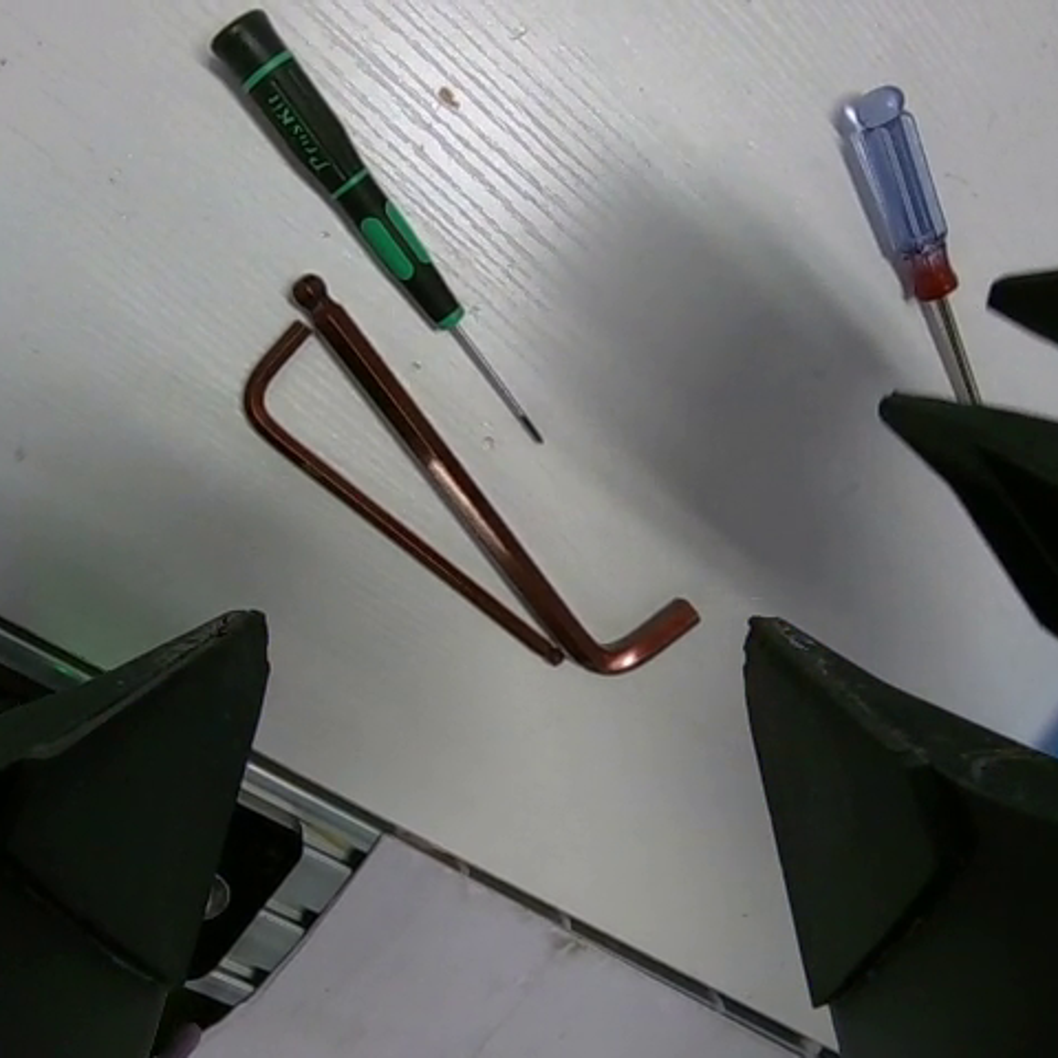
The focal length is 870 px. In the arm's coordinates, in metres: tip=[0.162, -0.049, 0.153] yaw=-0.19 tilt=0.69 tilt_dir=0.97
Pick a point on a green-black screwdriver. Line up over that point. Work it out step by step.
Green-black screwdriver: at (247, 45)
Spot straight below the gripper: (380, 479)
Error right in the picture ≈ -0.032 m
Error up in the picture ≈ 0.121 m
Picture right, in the arm's axes = (cos(yaw), sin(yaw)) = (cos(-0.19), sin(-0.19)) = (0.982, -0.189)
Picture up, in the arm's axes = (-sin(yaw), cos(yaw)) = (0.189, 0.982)
Move = error right · picture right + error up · picture up = -0.032 · (0.982, -0.189) + 0.121 · (0.189, 0.982) = (-0.009, 0.125) m
Target = tip + move = (0.162, -0.049) + (-0.009, 0.125) = (0.153, 0.076) m
Distance to move = √((-0.009)² + 0.125²) = 0.125 m
Lined up already (within 0.02 m)? 0.125 ≥ 0.02, so no
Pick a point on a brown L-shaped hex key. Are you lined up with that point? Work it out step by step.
Brown L-shaped hex key: at (609, 660)
Spot straight below the gripper: (380, 479)
Error right in the picture ≈ 0.079 m
Error up in the picture ≈ -0.071 m
Picture right, in the arm's axes = (cos(yaw), sin(yaw)) = (cos(-0.19), sin(-0.19)) = (0.982, -0.189)
Picture up, in the arm's axes = (-sin(yaw), cos(yaw)) = (0.189, 0.982)
Move = error right · picture right + error up · picture up = 0.079 · (0.982, -0.189) + (-0.071) · (0.189, 0.982) = (0.064, -0.085) m
Target = tip + move = (0.162, -0.049) + (0.064, -0.085) = (0.226, -0.134) m
Distance to move = √(0.064² + (-0.085)²) = 0.106 m
Lined up (within 0.02 m)? 0.106 ≥ 0.02, so no
